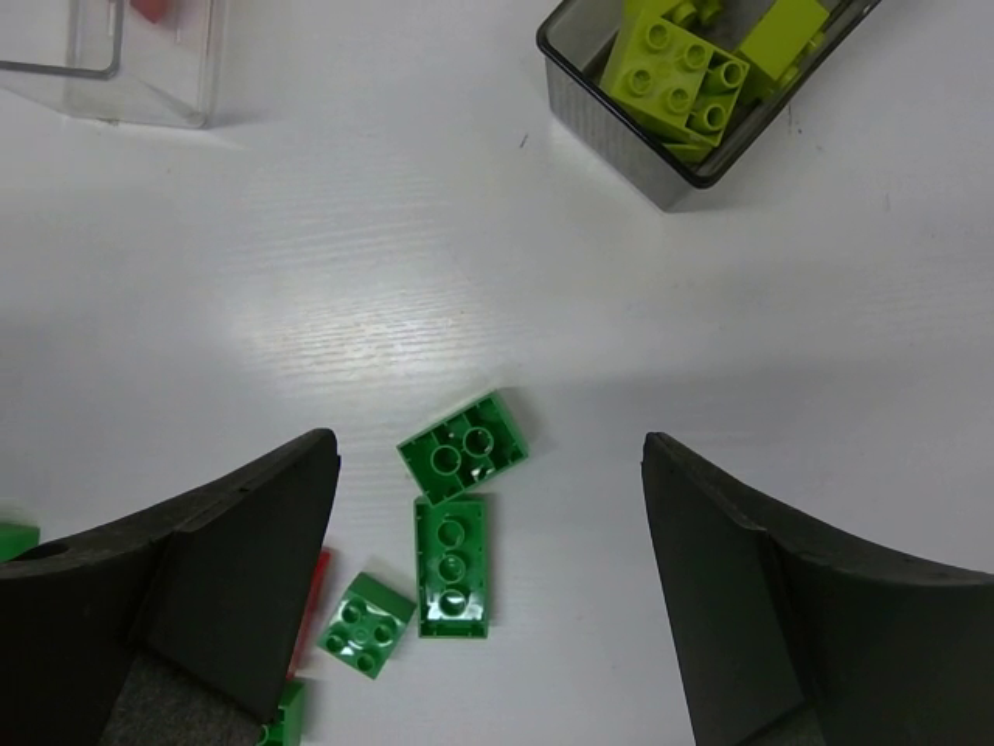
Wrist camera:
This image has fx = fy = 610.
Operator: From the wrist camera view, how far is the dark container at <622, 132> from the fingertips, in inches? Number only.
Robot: 5.1
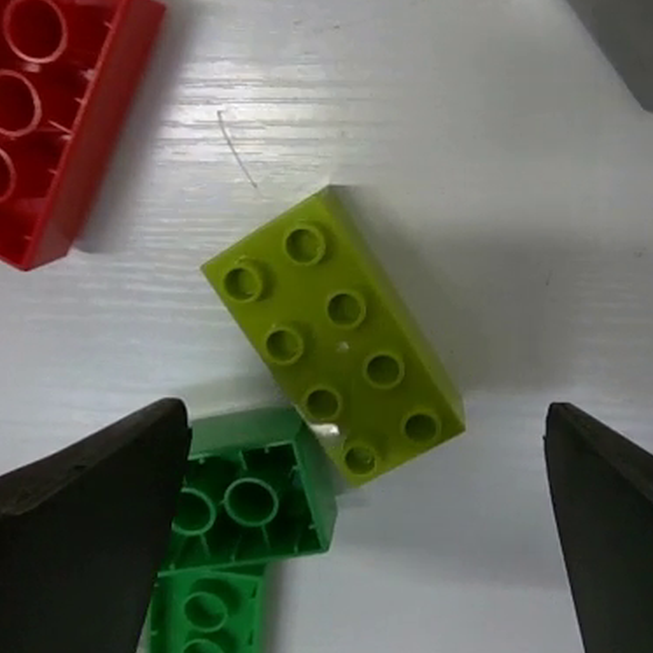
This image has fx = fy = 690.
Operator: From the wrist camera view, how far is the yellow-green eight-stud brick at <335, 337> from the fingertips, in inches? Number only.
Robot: 0.7
